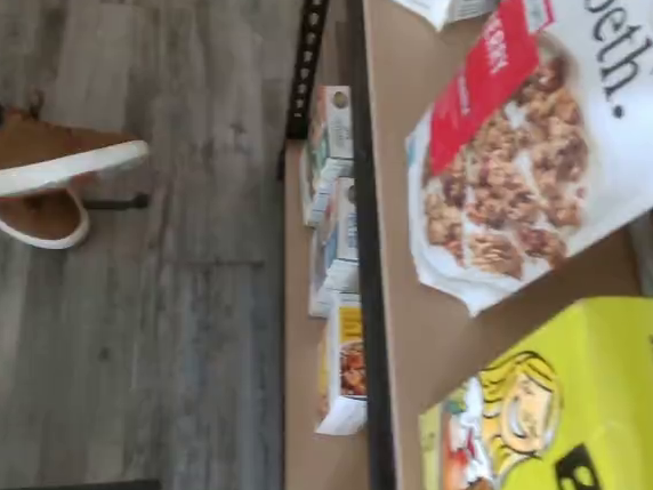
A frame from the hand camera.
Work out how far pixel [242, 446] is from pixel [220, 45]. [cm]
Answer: Best guess: 78.6 cm.
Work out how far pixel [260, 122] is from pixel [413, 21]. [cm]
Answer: Best guess: 86.6 cm.
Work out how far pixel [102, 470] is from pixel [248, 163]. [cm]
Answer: Best guess: 56.8 cm.
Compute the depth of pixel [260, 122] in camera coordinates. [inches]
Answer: About 51.4 in from the camera.
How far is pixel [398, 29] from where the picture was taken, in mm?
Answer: I'd say 457 mm.
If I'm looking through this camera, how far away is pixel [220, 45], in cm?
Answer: 138.3 cm.
